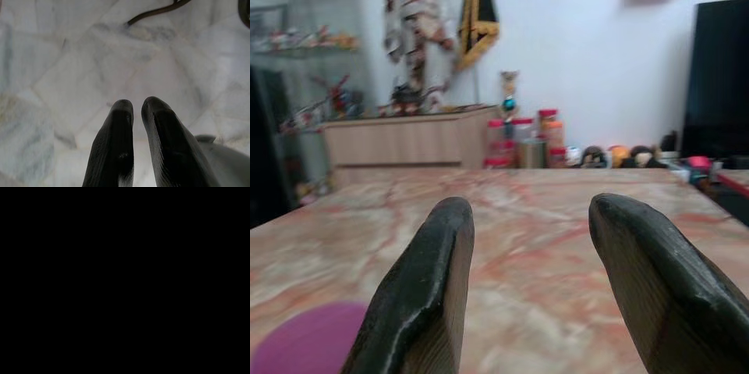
<question>From where this photo was taken, how far away is the pale tiled floor at (58, 58)? In m, please.</question>
<answer>0.792</answer>
<question>From where this photo was taken, how far away is the spot at (162, 55)? In m, please.</question>
<answer>0.699</answer>
<question>From where this photo was taken, how far away is the spot at (31, 146)? In m, please.</question>
<answer>0.708</answer>
<question>From where this photo was taken, how far away is the spot at (240, 84)? In m, please.</question>
<answer>0.658</answer>
<question>From where this photo was taken, how far away is the spot at (126, 57)? In m, please.</question>
<answer>0.724</answer>
